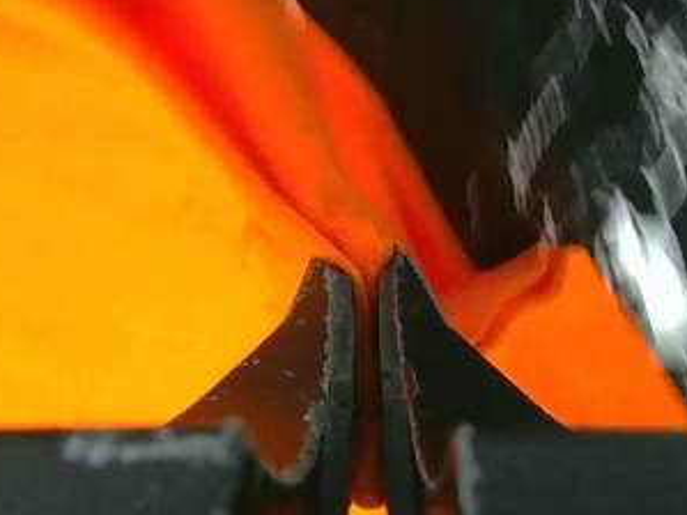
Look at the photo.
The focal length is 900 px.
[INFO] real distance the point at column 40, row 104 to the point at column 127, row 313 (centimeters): 6
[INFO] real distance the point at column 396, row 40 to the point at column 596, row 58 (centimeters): 5
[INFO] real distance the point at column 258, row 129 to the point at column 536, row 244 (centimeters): 8
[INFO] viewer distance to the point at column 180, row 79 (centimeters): 19
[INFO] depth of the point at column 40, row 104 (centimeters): 21
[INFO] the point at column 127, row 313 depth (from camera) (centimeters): 23
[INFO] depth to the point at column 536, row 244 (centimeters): 23
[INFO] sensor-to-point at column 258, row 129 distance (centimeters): 19
